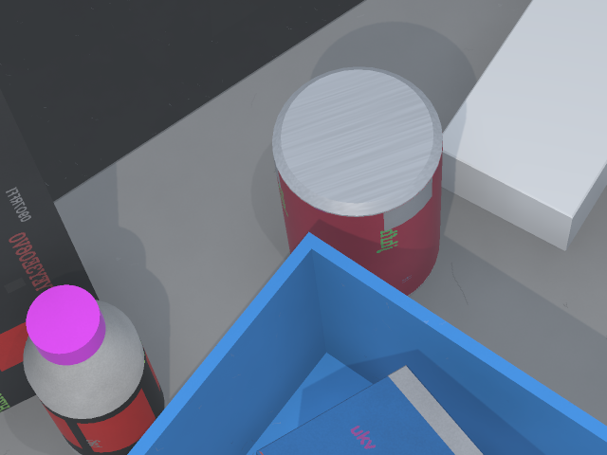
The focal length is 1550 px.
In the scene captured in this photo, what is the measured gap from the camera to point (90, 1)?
167.5cm

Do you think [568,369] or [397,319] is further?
[568,369]

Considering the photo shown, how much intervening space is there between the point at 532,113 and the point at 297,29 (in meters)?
0.914

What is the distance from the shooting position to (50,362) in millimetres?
632

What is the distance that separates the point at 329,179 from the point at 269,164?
134mm

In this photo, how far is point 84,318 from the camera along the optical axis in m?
0.622

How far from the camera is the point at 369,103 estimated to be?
0.673 m

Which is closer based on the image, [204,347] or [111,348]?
[111,348]

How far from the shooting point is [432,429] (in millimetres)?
594

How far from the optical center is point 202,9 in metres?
1.661

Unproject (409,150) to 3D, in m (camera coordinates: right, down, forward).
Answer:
(0.045, -0.033, 0.662)

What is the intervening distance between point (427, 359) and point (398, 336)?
16 millimetres

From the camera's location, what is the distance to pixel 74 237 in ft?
2.552

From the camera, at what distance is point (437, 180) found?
0.676 meters

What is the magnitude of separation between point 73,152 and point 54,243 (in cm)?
97.7

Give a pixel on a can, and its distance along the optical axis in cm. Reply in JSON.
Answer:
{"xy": [363, 172], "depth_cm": 65.9}

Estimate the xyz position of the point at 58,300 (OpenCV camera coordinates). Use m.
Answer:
(-0.099, 0.030, 0.626)

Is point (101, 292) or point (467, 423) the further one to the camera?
point (101, 292)
